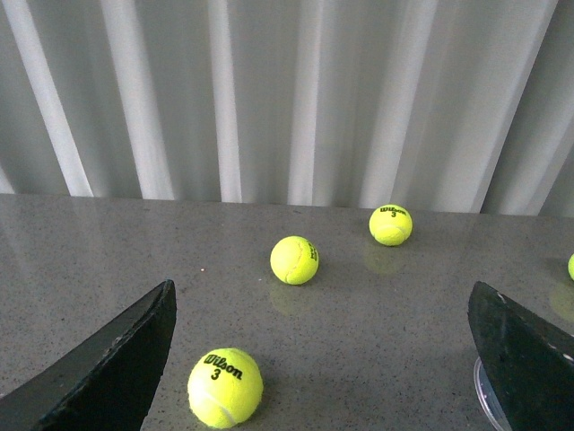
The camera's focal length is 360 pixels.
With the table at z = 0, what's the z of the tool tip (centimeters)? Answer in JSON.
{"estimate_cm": 27.0}
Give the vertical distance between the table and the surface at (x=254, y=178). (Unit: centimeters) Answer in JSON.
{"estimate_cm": 5.0}
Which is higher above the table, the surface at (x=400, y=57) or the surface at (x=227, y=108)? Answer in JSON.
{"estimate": "surface at (x=400, y=57)"}
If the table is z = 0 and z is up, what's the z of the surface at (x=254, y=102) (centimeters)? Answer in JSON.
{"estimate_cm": 19.5}
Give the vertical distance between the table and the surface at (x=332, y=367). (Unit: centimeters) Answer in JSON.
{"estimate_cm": 0.0}
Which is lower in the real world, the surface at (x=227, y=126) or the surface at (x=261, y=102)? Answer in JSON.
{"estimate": "surface at (x=227, y=126)"}
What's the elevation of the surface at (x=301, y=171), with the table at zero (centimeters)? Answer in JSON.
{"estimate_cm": 7.0}
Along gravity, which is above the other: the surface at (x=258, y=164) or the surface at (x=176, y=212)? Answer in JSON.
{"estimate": "surface at (x=258, y=164)"}
